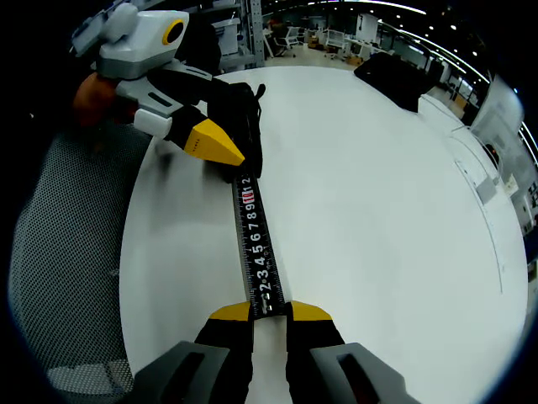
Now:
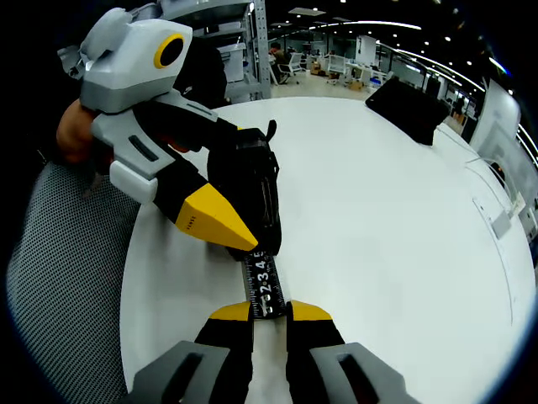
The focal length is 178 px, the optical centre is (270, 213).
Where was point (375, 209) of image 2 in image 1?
[350, 151]
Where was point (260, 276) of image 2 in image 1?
[244, 186]
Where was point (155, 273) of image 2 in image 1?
[156, 204]
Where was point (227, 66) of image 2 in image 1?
[221, 40]
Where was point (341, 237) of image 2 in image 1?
[317, 168]
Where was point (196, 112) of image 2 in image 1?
[194, 74]
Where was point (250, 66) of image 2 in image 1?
[245, 39]
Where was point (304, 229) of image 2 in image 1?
[284, 161]
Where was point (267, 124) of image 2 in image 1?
[257, 87]
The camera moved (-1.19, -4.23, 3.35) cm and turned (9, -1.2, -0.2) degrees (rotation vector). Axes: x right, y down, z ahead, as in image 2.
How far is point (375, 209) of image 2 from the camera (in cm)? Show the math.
Match in image 1: (350, 151)
Lens distortion: too large to triangulate
Depth by eye ≈ 17.7 cm
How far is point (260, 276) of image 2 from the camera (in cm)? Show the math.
Match in image 1: (244, 186)
Lens distortion: small
With the camera's turn undone = (244, 186) rotated by (-9, 1.2, 0.2) degrees = (248, 214)
Disparity in y = 214 - 276 = -62 px
Pixels from centre = 214 - 213 = 1 px
Depth = (focal length * move down - pixels from centre * move ahead) / disparity = (178 * (-4.23) - 1 * 3.35) / (-62) = (-752.94 - 3.35) / (-62) = -756.29 / (-62) = 12.2 cm
